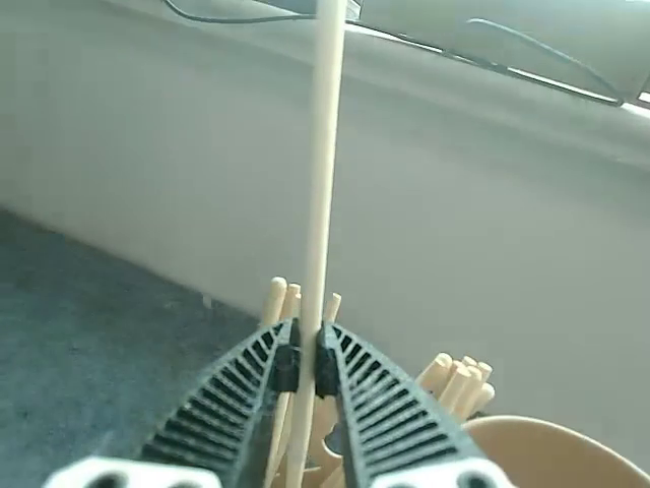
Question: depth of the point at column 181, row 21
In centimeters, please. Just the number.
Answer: 36.0

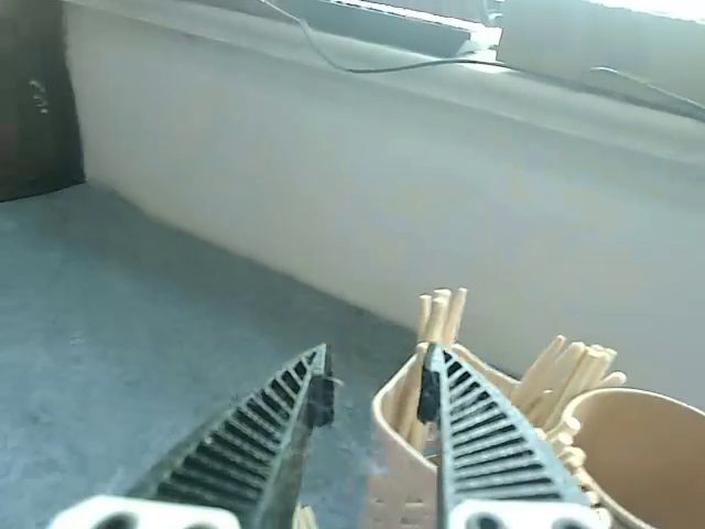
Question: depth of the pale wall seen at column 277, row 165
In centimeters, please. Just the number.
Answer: 54.0

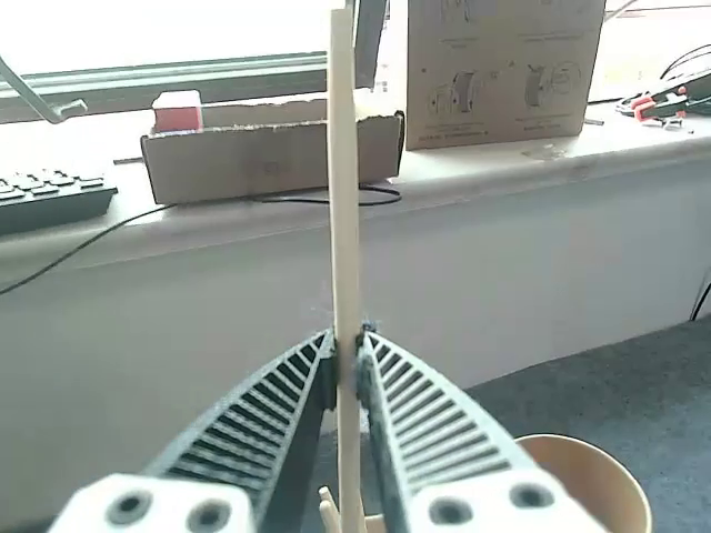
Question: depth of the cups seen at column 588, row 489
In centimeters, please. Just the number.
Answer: 25.6

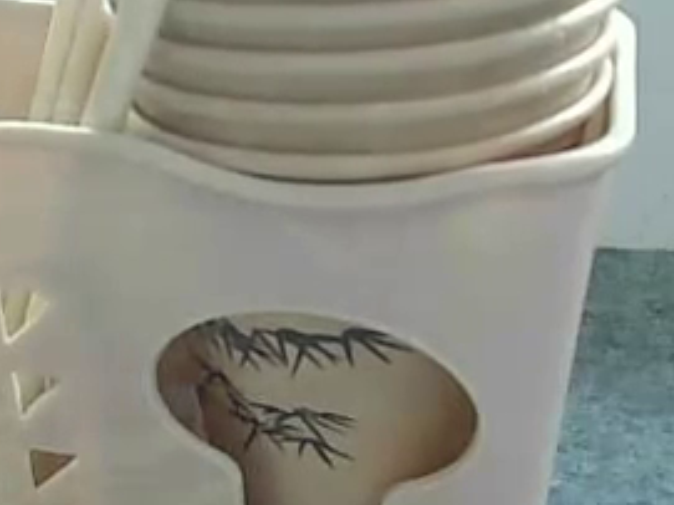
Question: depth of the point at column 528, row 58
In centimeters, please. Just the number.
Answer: 14.6

